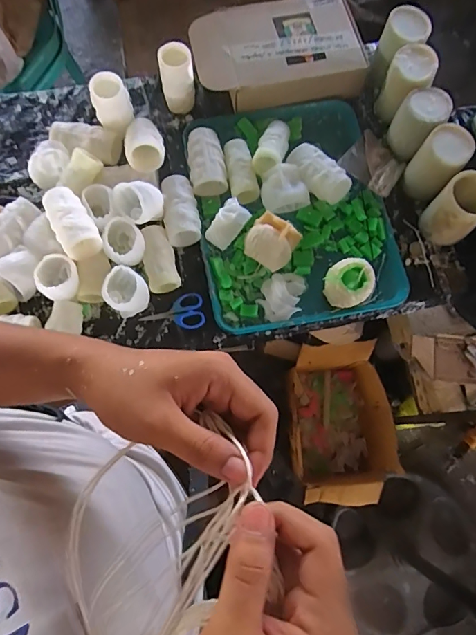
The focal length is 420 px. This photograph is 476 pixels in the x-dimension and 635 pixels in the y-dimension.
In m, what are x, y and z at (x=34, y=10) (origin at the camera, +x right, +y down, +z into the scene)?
(-0.555, -0.838, 1.138)

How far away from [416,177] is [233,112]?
0.369m

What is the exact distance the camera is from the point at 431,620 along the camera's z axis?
1.142 meters

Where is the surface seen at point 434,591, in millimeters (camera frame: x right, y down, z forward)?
(539, 749, 1140)

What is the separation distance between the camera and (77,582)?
0.841 ft

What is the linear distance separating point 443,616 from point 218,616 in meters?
1.281

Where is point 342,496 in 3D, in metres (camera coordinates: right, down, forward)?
(0.294, 0.501, 1.167)

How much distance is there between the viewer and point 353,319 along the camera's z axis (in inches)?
29.42

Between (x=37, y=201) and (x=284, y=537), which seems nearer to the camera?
(x=284, y=537)

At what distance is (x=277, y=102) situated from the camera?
2.677ft

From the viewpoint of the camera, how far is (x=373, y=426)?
4.109 feet

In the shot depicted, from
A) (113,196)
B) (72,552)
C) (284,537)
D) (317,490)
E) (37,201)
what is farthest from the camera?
(317,490)

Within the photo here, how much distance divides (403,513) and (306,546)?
1186 millimetres

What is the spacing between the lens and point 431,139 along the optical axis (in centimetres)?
71.2

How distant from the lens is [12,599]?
226 millimetres

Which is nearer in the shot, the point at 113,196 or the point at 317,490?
the point at 113,196

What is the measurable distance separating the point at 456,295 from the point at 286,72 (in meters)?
0.520

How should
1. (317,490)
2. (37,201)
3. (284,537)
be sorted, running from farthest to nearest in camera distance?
(317,490) > (37,201) > (284,537)

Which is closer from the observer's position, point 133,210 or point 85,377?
point 85,377

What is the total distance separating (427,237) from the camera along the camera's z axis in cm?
77.3

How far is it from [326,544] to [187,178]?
2.184ft

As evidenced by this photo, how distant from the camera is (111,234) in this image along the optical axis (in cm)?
73.5

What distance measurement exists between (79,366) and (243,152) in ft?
1.995
